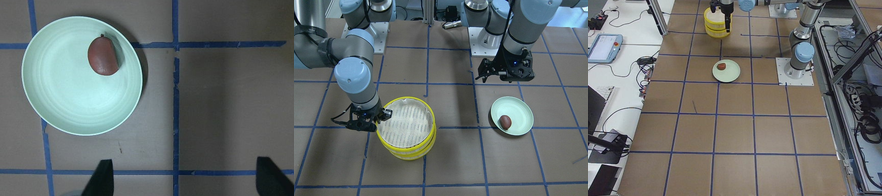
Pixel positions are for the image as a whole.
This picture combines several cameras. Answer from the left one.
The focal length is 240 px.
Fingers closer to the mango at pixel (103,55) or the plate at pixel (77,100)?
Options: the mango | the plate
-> the mango
